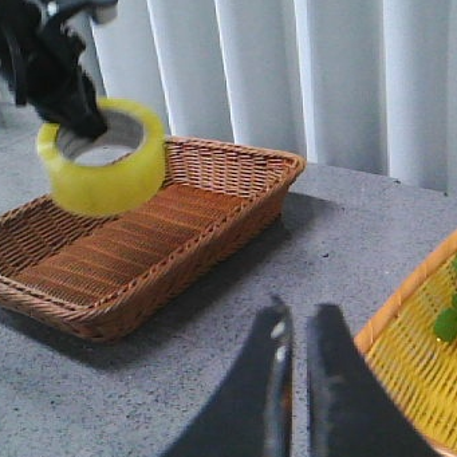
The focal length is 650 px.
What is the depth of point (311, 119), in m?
0.885
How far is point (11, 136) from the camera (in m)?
1.162
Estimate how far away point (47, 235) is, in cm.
73.5
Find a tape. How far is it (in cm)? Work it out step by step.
Position in the image: (93, 190)
Opposite edges: (49, 175), (164, 138)
Size in pixels = sqrt((164 - 49)**2 + (175 - 138)**2) = 121 px
Actual size ~ 9.9 cm
Distance = focal length * actual size / size in pixels = 650 * 9.9 / 121 = 53.2 cm
